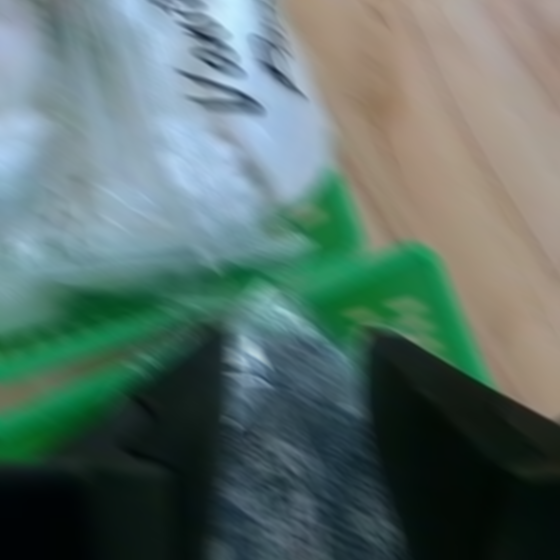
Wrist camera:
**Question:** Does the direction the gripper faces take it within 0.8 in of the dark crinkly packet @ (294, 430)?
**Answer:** Nope.

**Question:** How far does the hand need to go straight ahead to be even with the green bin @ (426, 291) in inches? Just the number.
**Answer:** 3.1

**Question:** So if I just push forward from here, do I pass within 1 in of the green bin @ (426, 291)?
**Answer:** Nope.

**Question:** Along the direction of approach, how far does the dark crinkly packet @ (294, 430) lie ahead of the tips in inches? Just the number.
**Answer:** 1.1

